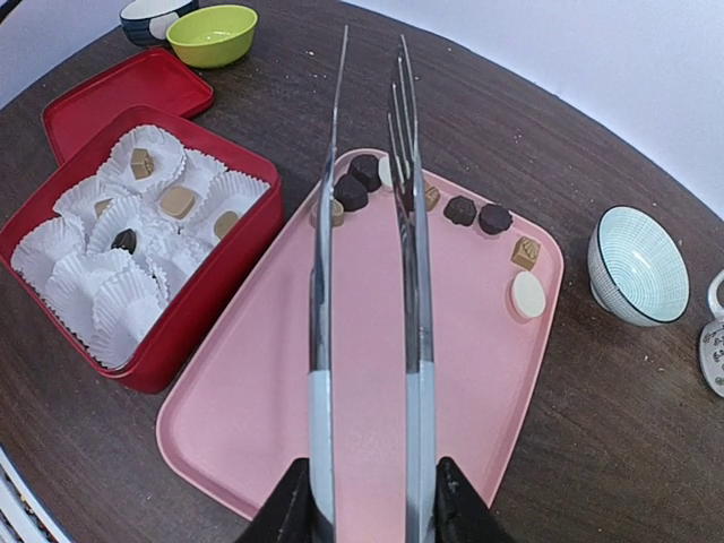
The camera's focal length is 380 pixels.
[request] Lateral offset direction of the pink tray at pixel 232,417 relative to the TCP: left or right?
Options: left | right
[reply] left
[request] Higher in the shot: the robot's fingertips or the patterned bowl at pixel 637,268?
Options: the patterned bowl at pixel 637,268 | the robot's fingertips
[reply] the patterned bowl at pixel 637,268
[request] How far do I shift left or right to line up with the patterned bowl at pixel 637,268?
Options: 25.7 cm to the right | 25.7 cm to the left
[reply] 25.7 cm to the right
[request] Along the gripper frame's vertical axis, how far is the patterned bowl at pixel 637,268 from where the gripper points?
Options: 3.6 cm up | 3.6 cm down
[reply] 3.6 cm down
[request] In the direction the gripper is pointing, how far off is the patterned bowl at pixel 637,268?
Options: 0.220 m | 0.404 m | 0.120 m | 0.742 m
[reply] 0.220 m
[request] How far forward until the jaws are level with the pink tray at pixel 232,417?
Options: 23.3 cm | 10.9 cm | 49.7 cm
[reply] 10.9 cm
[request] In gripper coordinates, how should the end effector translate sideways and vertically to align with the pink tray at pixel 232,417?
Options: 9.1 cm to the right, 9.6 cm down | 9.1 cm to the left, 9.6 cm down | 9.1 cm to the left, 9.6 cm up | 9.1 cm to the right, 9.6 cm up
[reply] 9.1 cm to the left, 9.6 cm down
